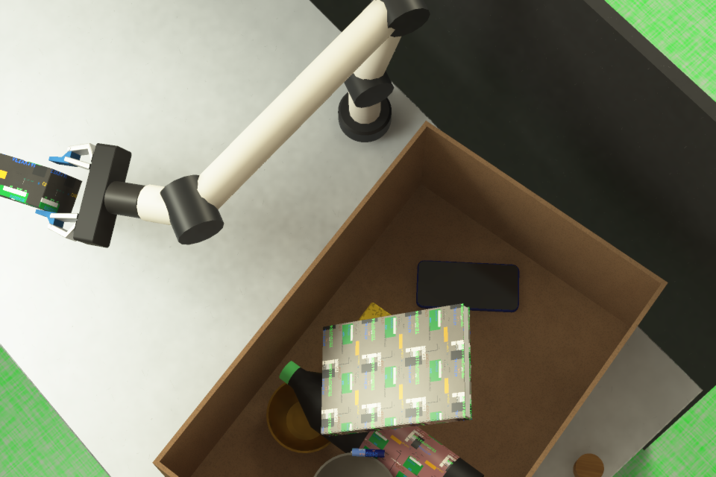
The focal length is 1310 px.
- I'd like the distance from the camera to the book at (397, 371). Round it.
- Along the camera's viewing axis, the book at (397, 371) is 1.7 m out.
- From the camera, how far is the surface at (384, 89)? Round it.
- Along the camera's viewing axis, the surface at (384, 89) is 1.9 m out.
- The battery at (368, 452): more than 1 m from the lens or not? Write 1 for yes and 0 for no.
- 1
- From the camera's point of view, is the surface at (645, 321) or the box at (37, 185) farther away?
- Between the surface at (645, 321) and the box at (37, 185), the one that lies farther from the camera is the surface at (645, 321).
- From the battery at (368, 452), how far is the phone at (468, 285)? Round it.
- The distance from the battery at (368, 452) to the phone at (468, 285) is 0.3 m.
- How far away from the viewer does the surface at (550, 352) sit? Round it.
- From where the picture was taken, the surface at (550, 352) is about 1.9 m away.
